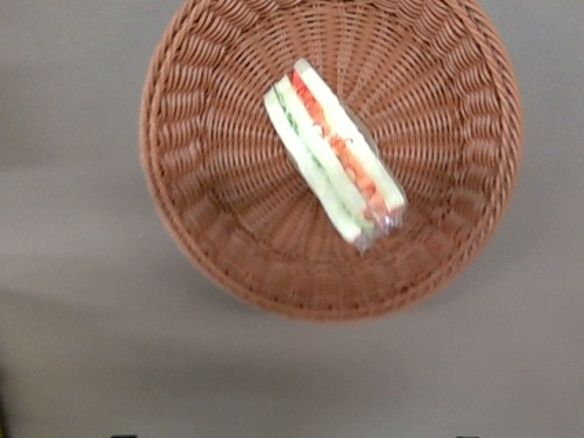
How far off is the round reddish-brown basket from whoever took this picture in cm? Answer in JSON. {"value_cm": 46.7}
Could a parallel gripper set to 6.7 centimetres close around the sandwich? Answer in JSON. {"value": true}
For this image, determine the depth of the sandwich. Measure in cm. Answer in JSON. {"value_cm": 37.4}
